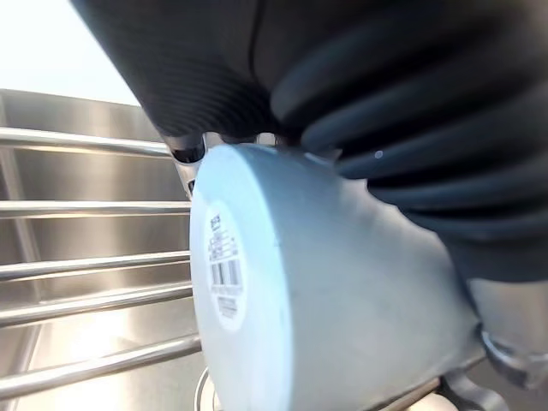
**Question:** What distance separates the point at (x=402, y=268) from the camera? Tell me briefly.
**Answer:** It's 2.7 in away.

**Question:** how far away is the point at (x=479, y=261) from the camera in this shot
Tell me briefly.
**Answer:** Roughly 2.4 in.

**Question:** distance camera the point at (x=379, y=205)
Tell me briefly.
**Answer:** It's roughly 2.8 in from the lens.

